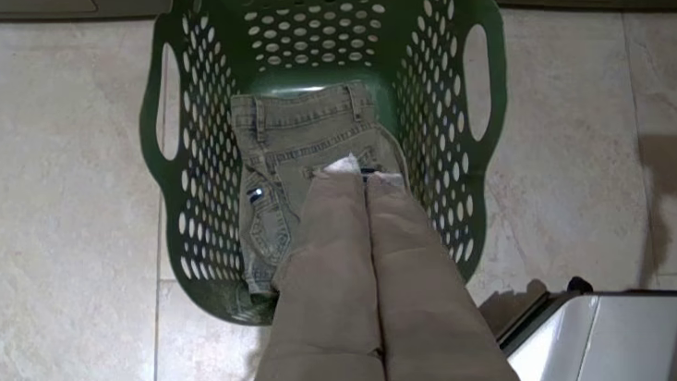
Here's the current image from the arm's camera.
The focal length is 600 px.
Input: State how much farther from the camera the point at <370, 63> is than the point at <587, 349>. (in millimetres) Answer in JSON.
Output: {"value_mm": 275}
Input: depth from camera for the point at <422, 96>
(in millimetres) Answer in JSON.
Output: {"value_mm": 685}
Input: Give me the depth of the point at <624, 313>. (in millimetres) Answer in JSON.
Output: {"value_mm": 548}
